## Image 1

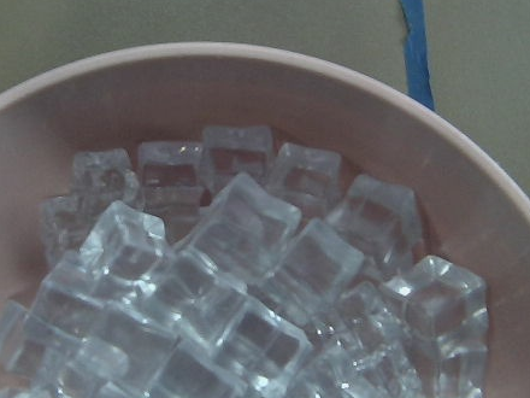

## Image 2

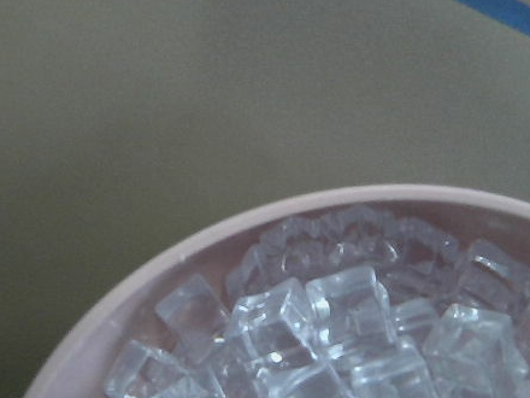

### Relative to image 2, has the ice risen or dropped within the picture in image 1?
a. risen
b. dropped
a

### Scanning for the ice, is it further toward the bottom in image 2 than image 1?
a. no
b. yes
b

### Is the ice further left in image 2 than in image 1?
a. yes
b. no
a

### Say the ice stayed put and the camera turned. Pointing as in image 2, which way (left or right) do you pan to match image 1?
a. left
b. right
a

